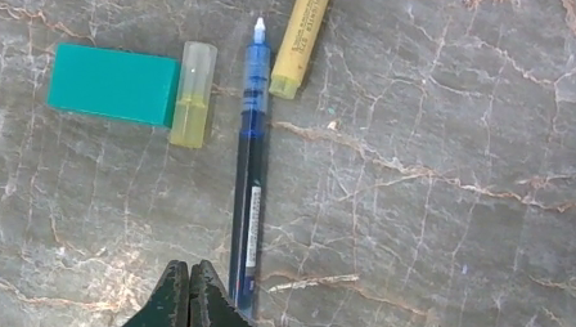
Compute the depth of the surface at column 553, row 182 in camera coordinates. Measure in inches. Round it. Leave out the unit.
8
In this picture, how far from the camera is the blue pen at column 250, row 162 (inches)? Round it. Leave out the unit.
8
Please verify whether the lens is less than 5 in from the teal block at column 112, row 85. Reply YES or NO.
NO
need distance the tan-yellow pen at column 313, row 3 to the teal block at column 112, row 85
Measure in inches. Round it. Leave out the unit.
3
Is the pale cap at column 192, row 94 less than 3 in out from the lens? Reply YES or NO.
NO
